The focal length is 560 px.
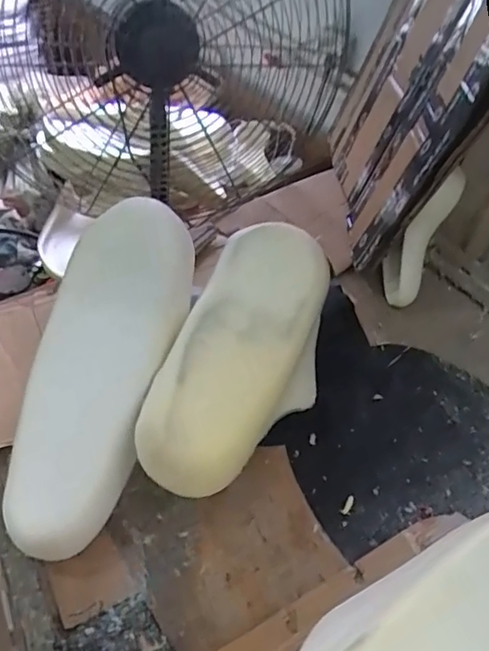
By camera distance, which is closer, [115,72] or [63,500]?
[63,500]

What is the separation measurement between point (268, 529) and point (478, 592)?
11.52 inches

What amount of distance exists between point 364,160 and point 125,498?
31.67 inches

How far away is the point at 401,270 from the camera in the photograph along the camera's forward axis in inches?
36.57

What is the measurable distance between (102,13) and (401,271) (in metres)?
0.675

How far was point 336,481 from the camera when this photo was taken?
0.735 m

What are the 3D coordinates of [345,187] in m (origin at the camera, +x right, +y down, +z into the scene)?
(0.207, -0.283, 1.148)

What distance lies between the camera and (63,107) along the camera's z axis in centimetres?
110.1

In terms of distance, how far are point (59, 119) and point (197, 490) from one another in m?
0.875

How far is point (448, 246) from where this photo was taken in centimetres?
100.1

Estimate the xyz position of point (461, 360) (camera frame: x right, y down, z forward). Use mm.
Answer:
(343, 56, 888)

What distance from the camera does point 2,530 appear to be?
684 millimetres

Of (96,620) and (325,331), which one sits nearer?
(96,620)

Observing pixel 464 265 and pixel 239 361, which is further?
pixel 464 265

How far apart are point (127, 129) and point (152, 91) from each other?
88mm

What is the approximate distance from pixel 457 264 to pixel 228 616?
2.310ft

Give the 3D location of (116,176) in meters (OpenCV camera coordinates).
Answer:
(-0.247, -0.287, 1.075)

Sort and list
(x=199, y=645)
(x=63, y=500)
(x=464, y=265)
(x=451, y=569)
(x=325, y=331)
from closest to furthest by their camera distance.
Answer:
(x=451, y=569)
(x=199, y=645)
(x=63, y=500)
(x=325, y=331)
(x=464, y=265)

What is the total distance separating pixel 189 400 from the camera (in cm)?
64.8

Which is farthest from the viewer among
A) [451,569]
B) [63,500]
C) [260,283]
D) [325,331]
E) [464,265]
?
[464,265]

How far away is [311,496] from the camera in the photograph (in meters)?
0.720

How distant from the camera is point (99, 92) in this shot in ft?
3.489

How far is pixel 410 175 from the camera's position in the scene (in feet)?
2.886
